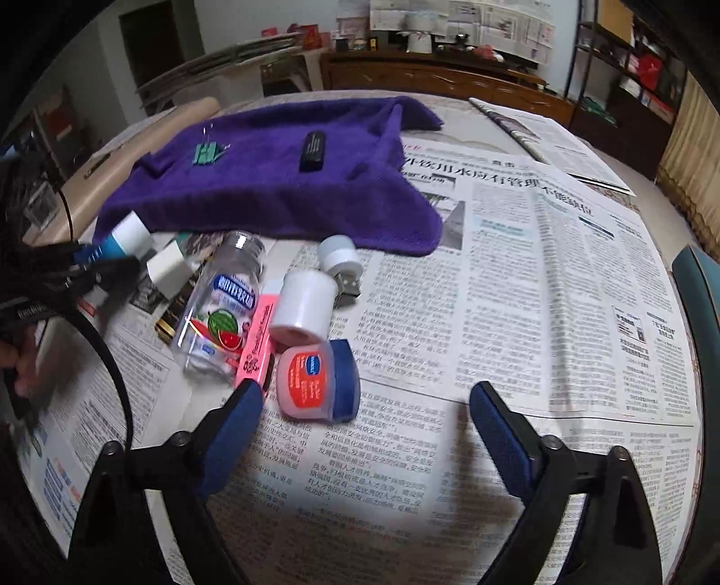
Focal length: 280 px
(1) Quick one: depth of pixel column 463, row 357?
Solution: Roughly 13.4 centimetres
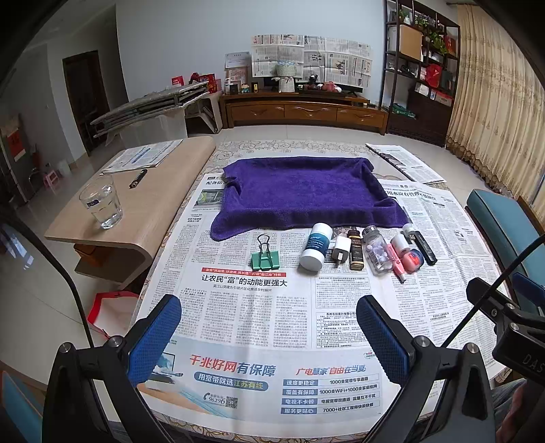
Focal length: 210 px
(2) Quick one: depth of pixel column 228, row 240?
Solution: Roughly 36.8 centimetres
